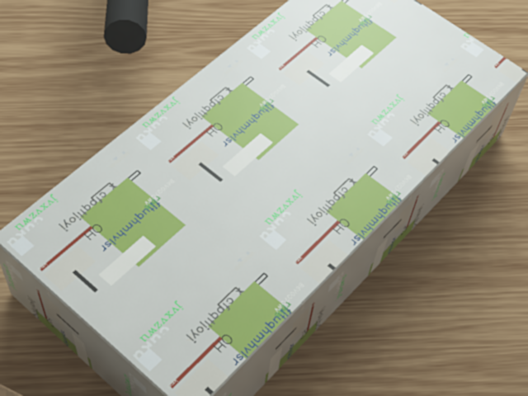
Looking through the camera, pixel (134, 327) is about 41 cm away.
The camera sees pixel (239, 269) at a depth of 43 cm.
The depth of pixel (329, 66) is 50 cm.
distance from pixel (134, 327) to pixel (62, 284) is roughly 4 cm
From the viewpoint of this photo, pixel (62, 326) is 45 cm away.
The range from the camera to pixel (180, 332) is 42 cm.
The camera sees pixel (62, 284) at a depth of 42 cm.
